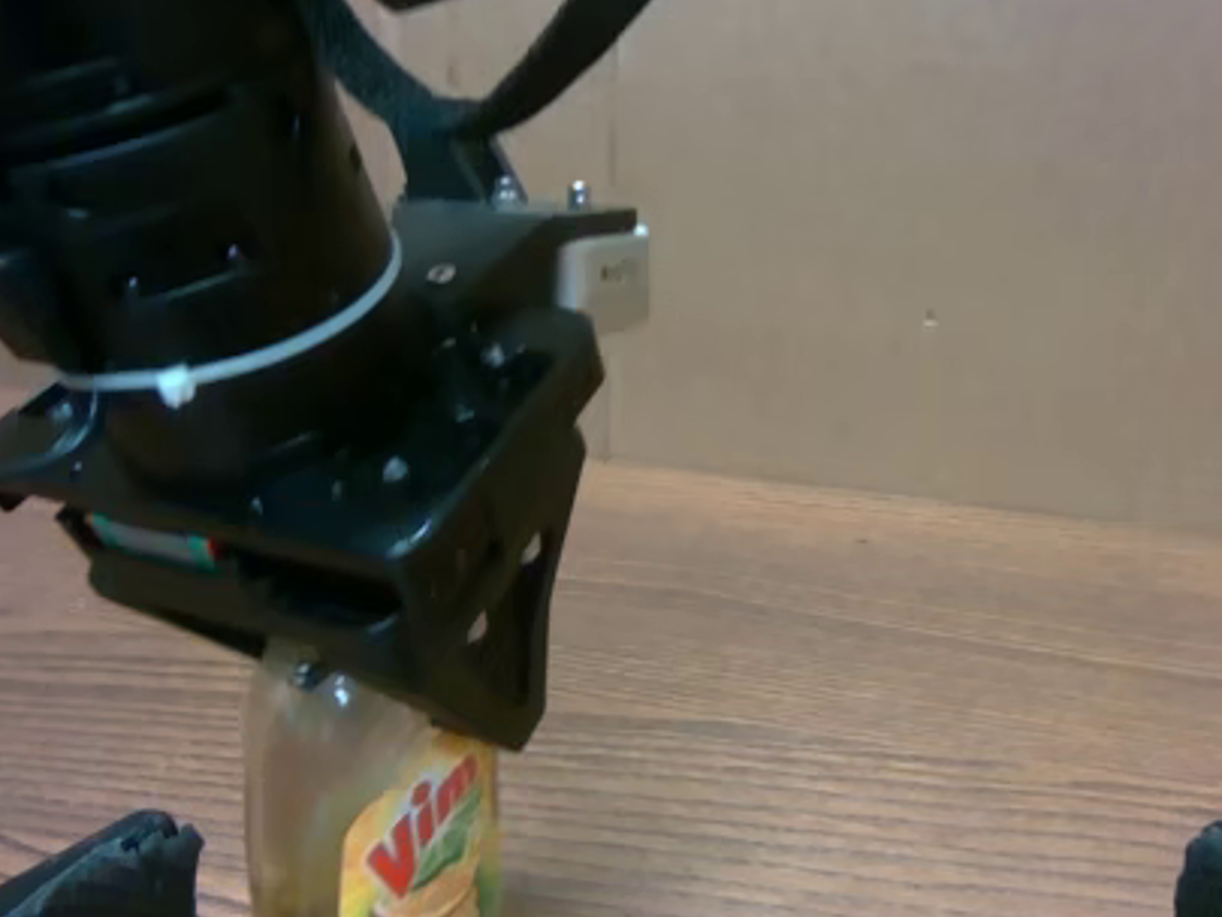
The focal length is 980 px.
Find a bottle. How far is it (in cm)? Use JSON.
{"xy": [369, 785], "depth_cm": 19.9}
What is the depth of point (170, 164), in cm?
12.6
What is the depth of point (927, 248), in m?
0.56
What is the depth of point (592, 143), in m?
0.58
